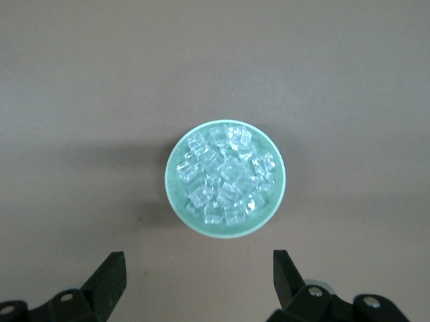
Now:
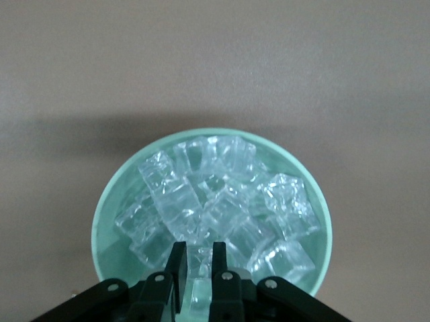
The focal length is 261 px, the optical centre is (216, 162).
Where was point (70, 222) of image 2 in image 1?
[142, 174]
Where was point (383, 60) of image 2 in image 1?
[322, 90]
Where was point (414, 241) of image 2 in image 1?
[344, 197]
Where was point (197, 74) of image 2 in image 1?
[220, 94]
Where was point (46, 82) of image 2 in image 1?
[138, 95]
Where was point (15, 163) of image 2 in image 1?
[115, 138]
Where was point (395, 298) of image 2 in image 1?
[334, 233]
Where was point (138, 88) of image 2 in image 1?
[187, 100]
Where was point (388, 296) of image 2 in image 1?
[329, 232]
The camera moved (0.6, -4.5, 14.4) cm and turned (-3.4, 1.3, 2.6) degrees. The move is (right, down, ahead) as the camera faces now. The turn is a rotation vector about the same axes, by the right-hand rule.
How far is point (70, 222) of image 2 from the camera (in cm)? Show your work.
Same point in image 1: (142, 174)
Lens distortion: small
Without the rotation = (142, 174) rotated by (3.4, -1.3, -2.6) degrees = (136, 162)
Disparity in x = 136 - 70 = 66 px
Pixels from centre = 136 - 216 = -80 px
Depth = (focal length × move right - pixels from centre × move ahead) / disparity = (261 × 0.6 - (-80) × 14.4) / 66 = (156.6 - (-1152)) / 66 = 1308.6 / 66 = 19.8 cm
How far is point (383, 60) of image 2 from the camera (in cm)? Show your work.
Same point in image 1: (322, 90)
Lens distortion: small
Without the rotation = (322, 90) rotated by (3.4, -1.3, -2.6) degrees = (313, 69)
Disparity in x = 313 - 383 = -70 px
Pixels from centre = 313 - 216 = 97 px
Depth = (focal length × move right - pixels from centre × move ahead) / disparity = (261 × 0.6 - 97 × 14.4) / (-70) = (156.6 - 1396.8) / (-70) = -1240.2 / (-70) = 17.7 cm
